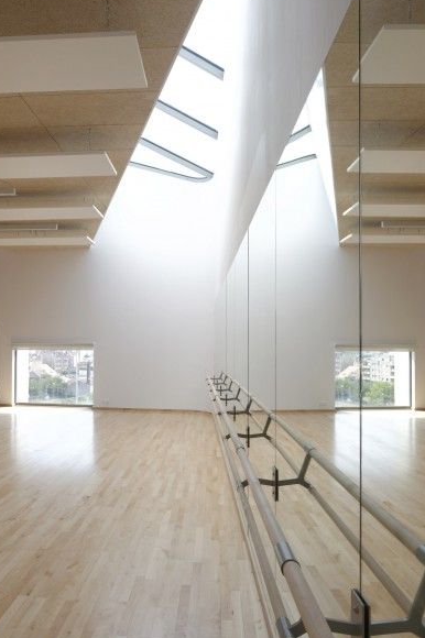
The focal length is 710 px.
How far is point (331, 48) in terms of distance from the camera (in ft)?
6.23

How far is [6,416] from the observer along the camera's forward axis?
1289 cm

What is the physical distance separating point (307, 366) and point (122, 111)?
5.20 meters

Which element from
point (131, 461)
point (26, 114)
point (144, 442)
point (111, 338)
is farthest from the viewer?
point (111, 338)

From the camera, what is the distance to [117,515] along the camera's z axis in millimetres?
5552

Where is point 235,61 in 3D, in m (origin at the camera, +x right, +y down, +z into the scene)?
(0.23, -2.76, 7.70)

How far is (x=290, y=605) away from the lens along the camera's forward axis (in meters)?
3.17

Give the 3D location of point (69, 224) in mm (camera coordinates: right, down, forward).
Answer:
(-2517, -1653, 12416)

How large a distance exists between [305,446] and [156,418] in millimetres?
11116

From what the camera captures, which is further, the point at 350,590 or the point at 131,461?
the point at 131,461

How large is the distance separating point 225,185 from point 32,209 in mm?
2860

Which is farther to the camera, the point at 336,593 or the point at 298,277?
the point at 298,277

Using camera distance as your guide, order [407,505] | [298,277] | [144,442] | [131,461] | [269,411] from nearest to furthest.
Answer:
[407,505] < [298,277] < [269,411] < [131,461] < [144,442]

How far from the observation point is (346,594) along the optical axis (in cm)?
147

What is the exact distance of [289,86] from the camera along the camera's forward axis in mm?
3115

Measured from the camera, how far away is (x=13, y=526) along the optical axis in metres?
5.14

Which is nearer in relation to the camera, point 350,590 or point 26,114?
point 350,590

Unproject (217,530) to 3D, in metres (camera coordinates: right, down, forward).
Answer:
(0.03, 1.54, 5.10)

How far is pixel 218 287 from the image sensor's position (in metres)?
13.1

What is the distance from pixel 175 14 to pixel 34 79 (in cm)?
112

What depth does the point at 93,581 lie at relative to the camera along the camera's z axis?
156 inches

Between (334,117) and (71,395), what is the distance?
13.8m

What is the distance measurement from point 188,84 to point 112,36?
280 inches
